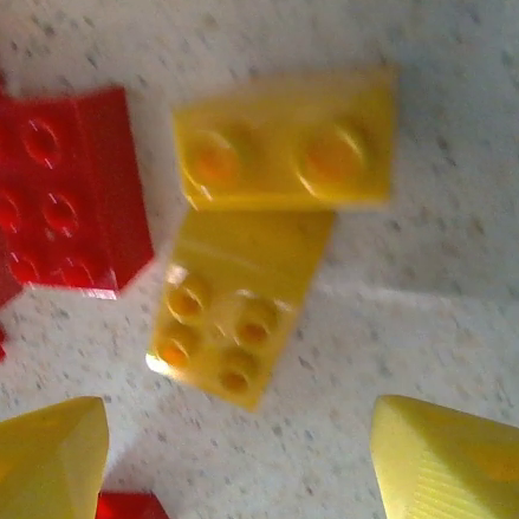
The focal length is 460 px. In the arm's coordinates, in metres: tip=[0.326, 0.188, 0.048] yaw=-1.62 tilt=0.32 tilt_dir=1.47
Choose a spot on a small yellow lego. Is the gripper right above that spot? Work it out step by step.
Small yellow lego: pixel (241, 268)
Spot straight below the gripper: (260, 366)
Offset right in the picture ≈ -0.005 m
Offset up in the picture ≈ 0.024 m
Picture right, in the arm's axes = (cos(yaw), sin(yaw)) = (cos(-1.62), sin(-1.62)) = (-0.049, -0.999)
Picture up, in the arm's axes = (-sin(yaw), cos(yaw)) = (0.999, -0.049)
Move = offset right × picture right + offset up × picture up = -0.005 × (-0.049, -0.999) + 0.024 × (0.999, -0.049) = (0.024, 0.004) m
Target = tip + move = (0.326, 0.188) + (0.024, 0.004) = (0.350, 0.192) m
Distance to move = √(0.024² + 0.004²) = 0.024 m
Lined up (within 0.02 m)? 0.024 ≥ 0.02, so no
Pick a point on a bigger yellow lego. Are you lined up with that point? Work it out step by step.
Bigger yellow lego: pixel (291, 142)
Spot straight below the gripper: (260, 366)
Offset right in the picture ≈ 0.009 m
Offset up in the picture ≈ 0.058 m
Picture right, in the arm's axes = (cos(yaw), sin(yaw)) = (cos(-1.62), sin(-1.62)) = (-0.049, -0.999)
Picture up, in the arm's axes = (-sin(yaw), cos(yaw)) = (0.999, -0.049)
Move = offset right × picture right + offset up × picture up = 0.009 × (-0.049, -0.999) + 0.058 × (0.999, -0.049) = (0.058, -0.012) m
Target = tip + move = (0.326, 0.188) + (0.058, -0.012) = (0.384, 0.176) m
Distance to move = √(0.058² + (-0.012)²) = 0.059 m
Lined up (within 0.02 m)? 0.059 ≥ 0.02, so no
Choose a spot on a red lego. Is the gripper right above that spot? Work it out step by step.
Red lego: pixel (57, 159)
Spot straight below the gripper: (260, 366)
Offset right in the picture ≈ -0.044 m
Offset up in the picture ≈ 0.047 m
Picture right, in the arm's axes = (cos(yaw), sin(yaw)) = (cos(-1.62), sin(-1.62)) = (-0.049, -0.999)
Picture up, in the arm's axes = (-sin(yaw), cos(yaw)) = (0.999, -0.049)
Move = offset right × picture right + offset up × picture up = -0.044 × (-0.049, -0.999) + 0.047 × (0.999, -0.049) = (0.049, 0.042) m
Target = tip + move = (0.326, 0.188) + (0.049, 0.042) = (0.375, 0.230) m
Distance to move = √(0.049² + 0.042²) = 0.065 m
Lined up (within 0.02 m)? 0.065 ≥ 0.02, so no
